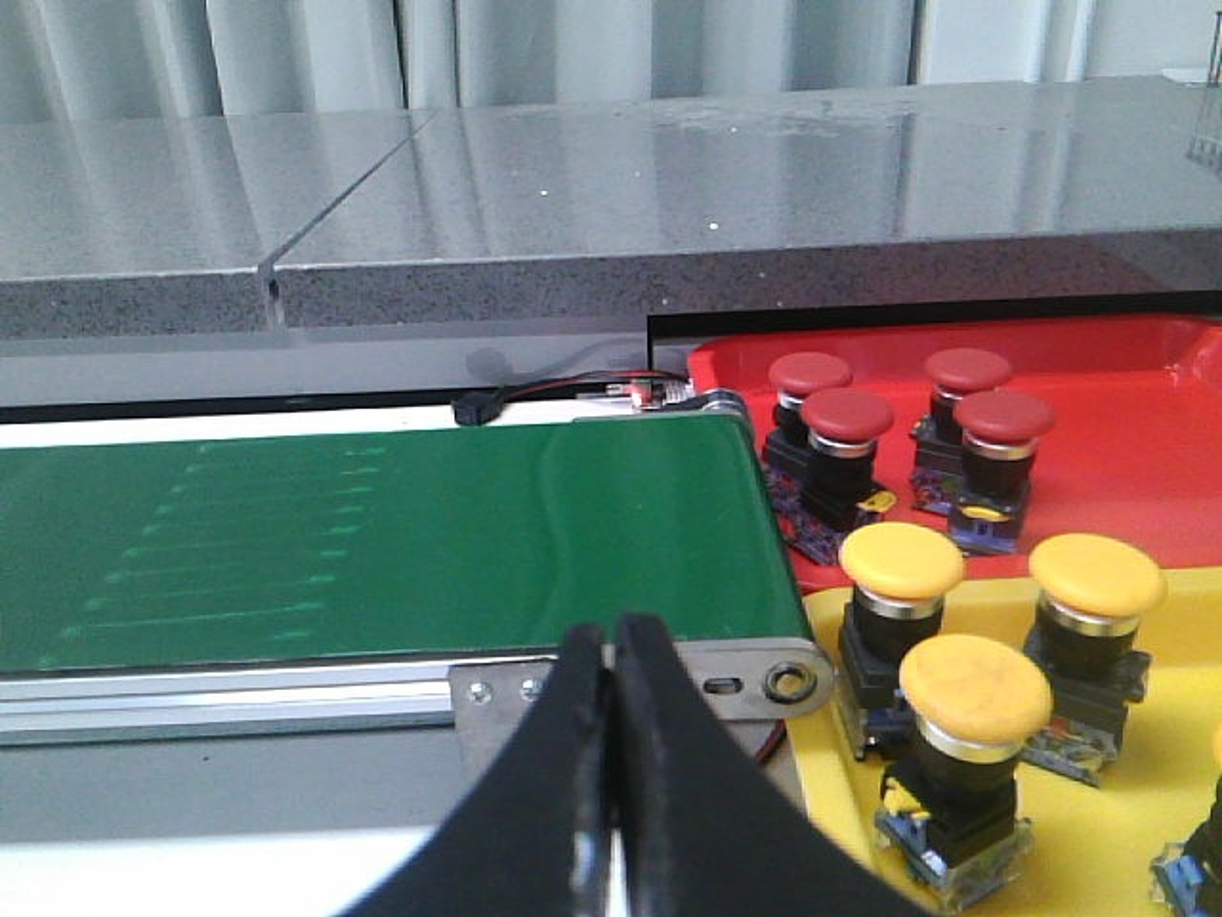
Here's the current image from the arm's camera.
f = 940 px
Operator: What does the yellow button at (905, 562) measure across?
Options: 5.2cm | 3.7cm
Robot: 3.7cm
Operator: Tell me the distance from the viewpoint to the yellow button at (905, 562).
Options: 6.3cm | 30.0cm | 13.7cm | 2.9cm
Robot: 30.0cm
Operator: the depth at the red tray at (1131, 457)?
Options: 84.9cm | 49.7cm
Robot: 49.7cm
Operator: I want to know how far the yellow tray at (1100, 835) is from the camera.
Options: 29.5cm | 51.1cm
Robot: 29.5cm
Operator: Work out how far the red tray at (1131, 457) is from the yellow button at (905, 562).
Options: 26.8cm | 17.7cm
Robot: 26.8cm
